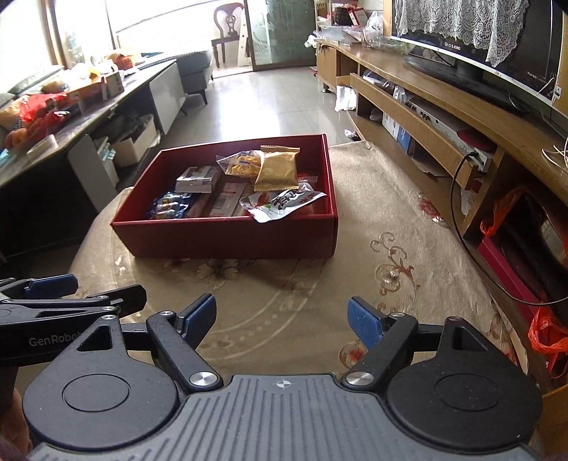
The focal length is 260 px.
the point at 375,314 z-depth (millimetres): 102
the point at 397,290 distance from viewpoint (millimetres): 274
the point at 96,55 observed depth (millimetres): 1168
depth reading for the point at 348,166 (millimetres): 427
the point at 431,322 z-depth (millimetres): 243
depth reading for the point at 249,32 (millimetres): 2014
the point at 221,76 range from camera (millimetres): 2294
